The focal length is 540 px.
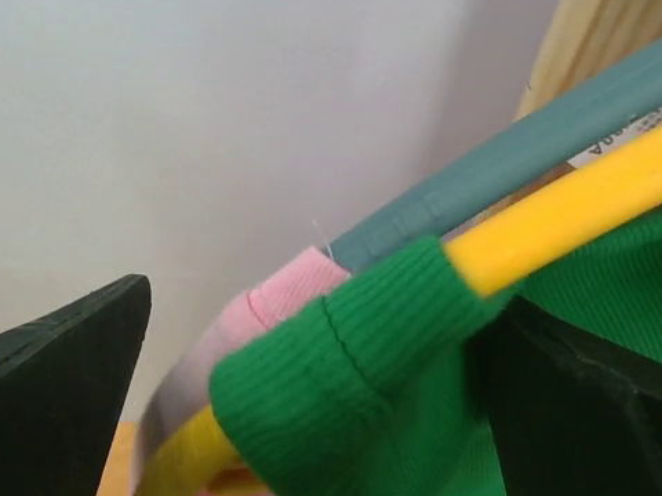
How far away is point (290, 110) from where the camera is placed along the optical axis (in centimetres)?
23.9

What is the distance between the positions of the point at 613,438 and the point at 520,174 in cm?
4.3

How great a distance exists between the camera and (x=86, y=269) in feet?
1.09

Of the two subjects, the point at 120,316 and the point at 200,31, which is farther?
the point at 200,31

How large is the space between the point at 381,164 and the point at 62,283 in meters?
0.22

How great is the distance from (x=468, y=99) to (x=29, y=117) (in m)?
0.20

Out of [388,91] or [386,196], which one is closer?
[388,91]

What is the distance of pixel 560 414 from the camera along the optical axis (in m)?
0.09

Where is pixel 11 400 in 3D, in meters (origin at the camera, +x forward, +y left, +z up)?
(0.087, 0.051, -0.025)

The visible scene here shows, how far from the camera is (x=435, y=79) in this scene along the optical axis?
0.22 metres

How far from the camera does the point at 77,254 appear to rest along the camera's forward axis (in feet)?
1.05

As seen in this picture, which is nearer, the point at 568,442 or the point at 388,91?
the point at 568,442

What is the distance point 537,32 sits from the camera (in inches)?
8.12

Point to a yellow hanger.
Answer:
(608, 188)

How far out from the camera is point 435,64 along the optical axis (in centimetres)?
21.8

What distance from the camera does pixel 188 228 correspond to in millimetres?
301

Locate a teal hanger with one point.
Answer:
(581, 127)

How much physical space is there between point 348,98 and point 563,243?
16.8 centimetres

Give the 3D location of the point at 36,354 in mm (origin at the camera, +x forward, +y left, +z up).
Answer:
(94, 51, -19)
